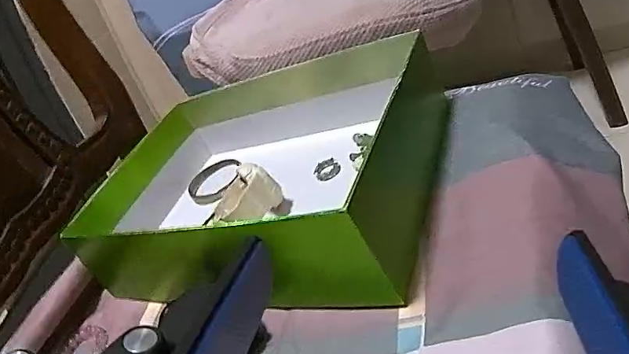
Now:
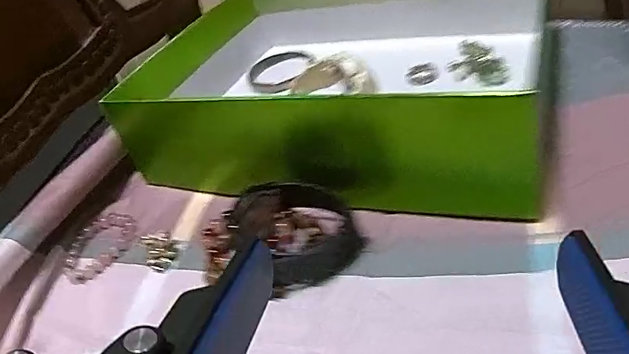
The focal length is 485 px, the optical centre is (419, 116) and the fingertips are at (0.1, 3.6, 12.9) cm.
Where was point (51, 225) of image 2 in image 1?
[41, 340]
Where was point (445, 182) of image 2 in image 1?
[318, 282]
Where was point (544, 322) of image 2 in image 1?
out of view
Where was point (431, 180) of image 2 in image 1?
[315, 280]
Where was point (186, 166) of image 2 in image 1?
[139, 281]
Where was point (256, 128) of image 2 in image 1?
[185, 248]
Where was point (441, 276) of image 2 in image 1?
out of view
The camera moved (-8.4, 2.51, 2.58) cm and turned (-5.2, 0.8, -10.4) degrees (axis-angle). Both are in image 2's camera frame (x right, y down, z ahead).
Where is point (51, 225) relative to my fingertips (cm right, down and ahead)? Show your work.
Match in image 1: (41, 340)
Lens distortion: too large to triangulate
Estimated depth ≈ 24.1 cm
Right of the camera ≈ -23.9 cm
Down from the camera ≈ 7.1 cm
Offset = (right, down, depth) − fingertips = (-23.9, 7.1, 24.1) − (0.1, 3.6, 12.9) = (-24.0, 3.5, 11.2) cm
Is that point where the fingertips would close? no
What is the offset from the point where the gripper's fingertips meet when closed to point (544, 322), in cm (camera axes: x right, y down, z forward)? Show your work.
Match in image 1: out of view, so can't triangulate
Estimated depth ≈ 18.2 cm
Right of the camera ≈ 5.2 cm
Down from the camera ≈ 8.5 cm
Offset = (right, down, depth) − fingertips = (5.2, 8.5, 18.2) − (0.1, 3.6, 12.9) = (5.1, 4.9, 5.3) cm
Is that point where the fingertips would close? no
